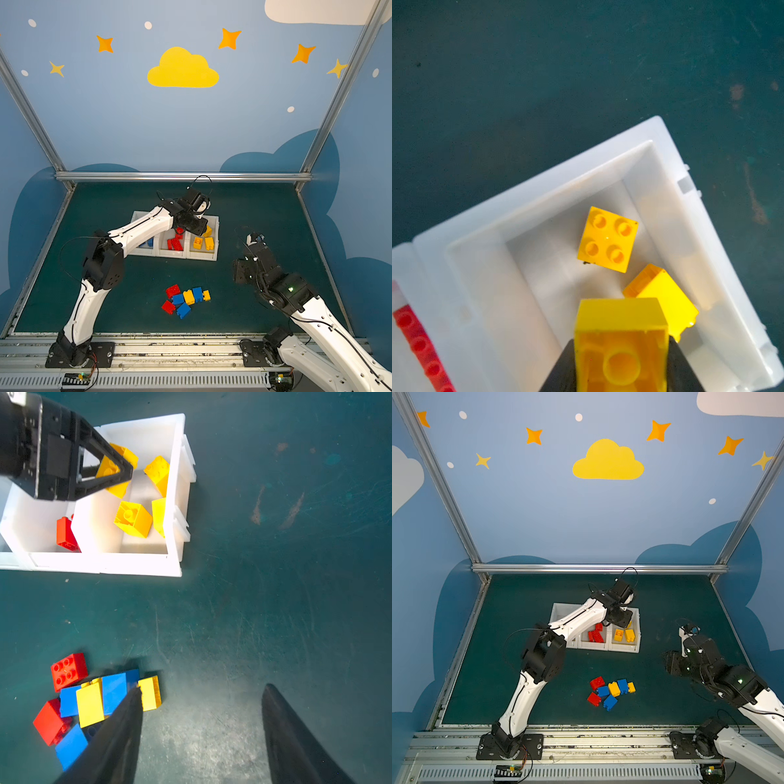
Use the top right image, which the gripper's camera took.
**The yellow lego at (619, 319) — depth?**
Roughly 0.081 metres.

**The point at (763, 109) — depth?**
Roughly 0.193 metres.

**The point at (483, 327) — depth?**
Roughly 0.103 metres.

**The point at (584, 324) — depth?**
Roughly 0.079 metres.

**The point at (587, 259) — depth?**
Roughly 0.141 metres.

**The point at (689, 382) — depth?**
Roughly 0.062 metres.

